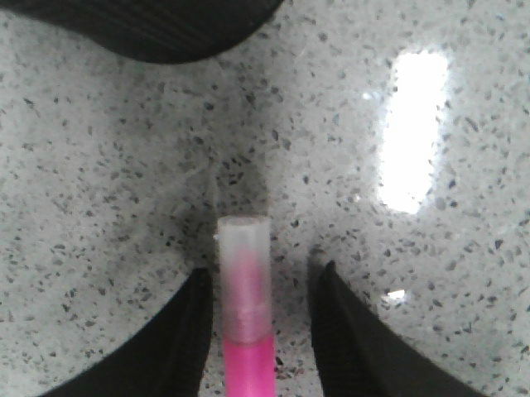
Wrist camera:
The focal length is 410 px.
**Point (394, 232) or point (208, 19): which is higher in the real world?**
Point (208, 19)

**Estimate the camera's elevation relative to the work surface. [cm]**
11.8 cm

